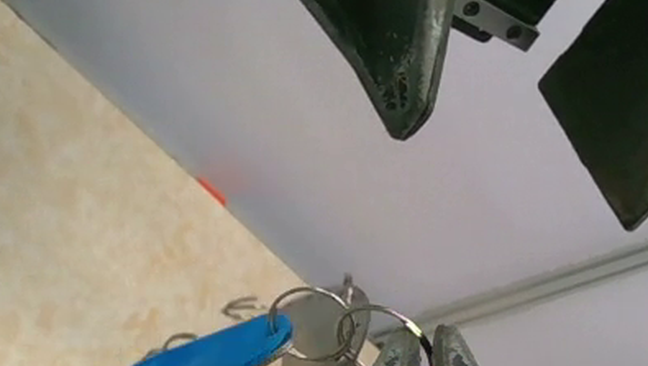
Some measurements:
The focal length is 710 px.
Estimate the camera's range to the spot at pixel [194, 276].
=> roughly 78.2 centimeters
As seen in the photo, which lies farther from the camera: the spot at pixel [10, 178] or the spot at pixel [340, 115]?
=> the spot at pixel [340, 115]
Guess how far the spot at pixel [63, 365] is from the lens.
=> roughly 60.6 centimeters
How far does the camera sit from the spot at pixel [597, 335]?
=> roughly 92.1 centimeters
Is the separation between the spot at pixel [268, 347] and the camera under 8.4 centimeters?
=> no
What is the depth value of the spot at pixel [629, 348]?
=> roughly 88.1 centimeters
how far is the spot at pixel [340, 115] from the spot at pixel [597, 335] in real life
=> roughly 46.3 centimeters
